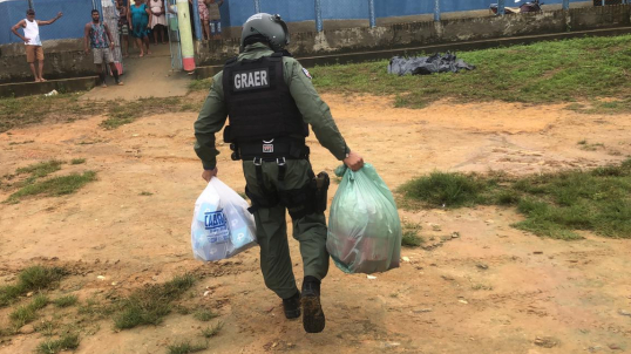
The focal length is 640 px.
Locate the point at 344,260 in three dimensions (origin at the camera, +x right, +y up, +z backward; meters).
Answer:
(0.14, -0.42, -3.17)

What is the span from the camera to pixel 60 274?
4.29 metres

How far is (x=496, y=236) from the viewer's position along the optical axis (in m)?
4.53

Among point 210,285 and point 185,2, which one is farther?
point 185,2

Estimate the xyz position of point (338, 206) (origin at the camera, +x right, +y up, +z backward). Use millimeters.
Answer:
(114, -150, -3178)

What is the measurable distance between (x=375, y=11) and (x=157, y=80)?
5586 mm

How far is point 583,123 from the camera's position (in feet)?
25.7

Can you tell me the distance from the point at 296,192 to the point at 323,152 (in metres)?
4.06

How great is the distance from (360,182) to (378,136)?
15.7 ft

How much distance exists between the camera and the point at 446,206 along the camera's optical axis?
17.2 feet

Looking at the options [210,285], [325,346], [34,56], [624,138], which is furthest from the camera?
[34,56]

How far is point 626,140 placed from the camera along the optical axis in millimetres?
6932

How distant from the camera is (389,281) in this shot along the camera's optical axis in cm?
389

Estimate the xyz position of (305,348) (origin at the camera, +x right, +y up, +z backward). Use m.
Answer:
(-0.05, -0.85, -3.14)

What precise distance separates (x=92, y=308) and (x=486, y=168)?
3.96 meters

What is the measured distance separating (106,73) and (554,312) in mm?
12159

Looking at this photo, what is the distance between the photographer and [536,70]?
1058 centimetres

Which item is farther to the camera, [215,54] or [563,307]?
[215,54]

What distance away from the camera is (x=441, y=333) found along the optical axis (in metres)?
3.21

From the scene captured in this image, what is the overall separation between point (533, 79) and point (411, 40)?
402 centimetres

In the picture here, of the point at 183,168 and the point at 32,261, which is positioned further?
the point at 183,168

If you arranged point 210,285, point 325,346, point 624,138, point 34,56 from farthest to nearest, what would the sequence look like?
point 34,56
point 624,138
point 210,285
point 325,346

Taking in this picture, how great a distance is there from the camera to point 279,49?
336 cm
